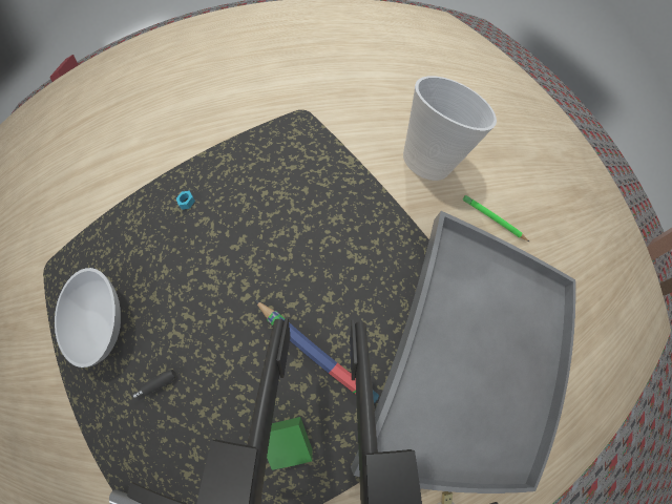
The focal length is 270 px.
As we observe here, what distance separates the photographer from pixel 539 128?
369mm

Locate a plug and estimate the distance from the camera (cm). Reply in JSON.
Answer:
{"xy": [156, 383], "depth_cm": 16.2}

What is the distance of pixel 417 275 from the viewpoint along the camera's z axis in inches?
9.00

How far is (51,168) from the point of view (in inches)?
9.90

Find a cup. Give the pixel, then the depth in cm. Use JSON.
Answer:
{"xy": [442, 134], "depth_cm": 20.8}

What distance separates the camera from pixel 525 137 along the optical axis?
1.135 feet

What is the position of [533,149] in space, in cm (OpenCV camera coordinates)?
(32.6, -16.8, 33.5)

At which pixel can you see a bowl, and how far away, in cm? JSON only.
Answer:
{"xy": [87, 318], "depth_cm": 17.7}

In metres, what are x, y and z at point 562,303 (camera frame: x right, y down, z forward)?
(0.258, 0.059, 0.225)

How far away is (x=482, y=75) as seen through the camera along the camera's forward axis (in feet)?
1.384

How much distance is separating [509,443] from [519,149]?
1.286 ft

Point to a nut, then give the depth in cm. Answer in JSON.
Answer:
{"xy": [184, 197], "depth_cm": 23.8}

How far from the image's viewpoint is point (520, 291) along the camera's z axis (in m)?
0.227

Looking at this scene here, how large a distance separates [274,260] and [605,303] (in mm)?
437

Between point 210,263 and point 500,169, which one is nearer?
point 210,263

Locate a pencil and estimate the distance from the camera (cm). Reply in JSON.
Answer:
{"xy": [314, 352], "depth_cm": 18.8}

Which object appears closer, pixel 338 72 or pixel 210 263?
pixel 210 263

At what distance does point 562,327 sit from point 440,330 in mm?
164

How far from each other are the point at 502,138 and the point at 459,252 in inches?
9.54

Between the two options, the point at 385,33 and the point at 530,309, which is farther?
the point at 385,33

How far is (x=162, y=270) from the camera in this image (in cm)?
21.0

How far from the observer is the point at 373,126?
304 millimetres

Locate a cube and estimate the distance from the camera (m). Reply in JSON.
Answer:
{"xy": [289, 444], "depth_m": 0.143}
